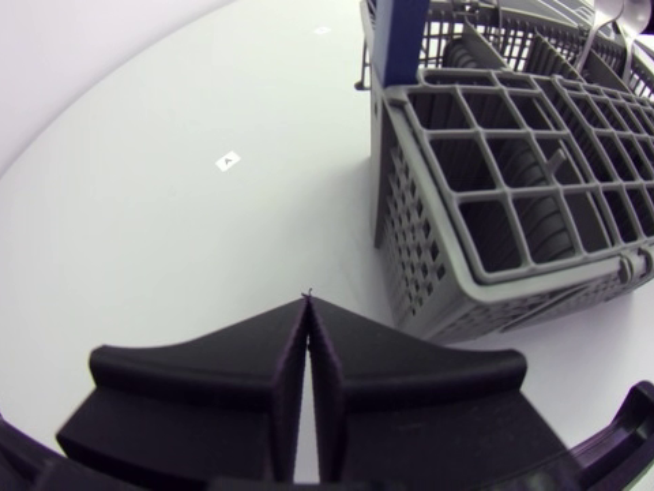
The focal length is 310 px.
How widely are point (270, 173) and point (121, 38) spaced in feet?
1.427

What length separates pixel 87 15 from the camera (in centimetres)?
26.9

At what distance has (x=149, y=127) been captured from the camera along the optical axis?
0.889 feet

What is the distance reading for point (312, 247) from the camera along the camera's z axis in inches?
7.67

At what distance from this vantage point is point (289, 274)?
18.8 centimetres

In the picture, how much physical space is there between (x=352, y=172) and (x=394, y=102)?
0.117 meters

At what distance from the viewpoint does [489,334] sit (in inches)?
6.10

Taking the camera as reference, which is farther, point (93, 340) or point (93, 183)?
point (93, 183)

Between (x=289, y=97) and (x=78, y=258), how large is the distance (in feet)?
0.807

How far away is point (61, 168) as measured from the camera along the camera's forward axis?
0.267m

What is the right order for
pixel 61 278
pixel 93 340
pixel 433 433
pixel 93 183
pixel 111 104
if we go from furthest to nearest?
pixel 111 104
pixel 93 183
pixel 61 278
pixel 93 340
pixel 433 433

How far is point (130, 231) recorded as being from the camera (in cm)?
21.4

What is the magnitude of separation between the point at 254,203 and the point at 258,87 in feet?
0.473

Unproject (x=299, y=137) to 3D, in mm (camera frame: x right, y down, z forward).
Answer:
(-22, -88, 239)

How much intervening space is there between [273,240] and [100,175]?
214 mm

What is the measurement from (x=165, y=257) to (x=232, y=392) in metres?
0.191

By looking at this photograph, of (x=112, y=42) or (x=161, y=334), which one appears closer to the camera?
(x=161, y=334)

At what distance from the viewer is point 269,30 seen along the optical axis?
339 mm

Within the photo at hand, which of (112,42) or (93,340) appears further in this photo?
(112,42)

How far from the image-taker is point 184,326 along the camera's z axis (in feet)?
0.583

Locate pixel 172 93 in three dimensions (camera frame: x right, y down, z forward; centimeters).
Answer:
(-17.9, -17.5, 29.5)

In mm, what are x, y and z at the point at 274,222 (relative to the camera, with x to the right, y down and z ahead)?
(-35, -15, 205)

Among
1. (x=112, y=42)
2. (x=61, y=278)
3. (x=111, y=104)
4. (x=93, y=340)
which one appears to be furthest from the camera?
(x=112, y=42)
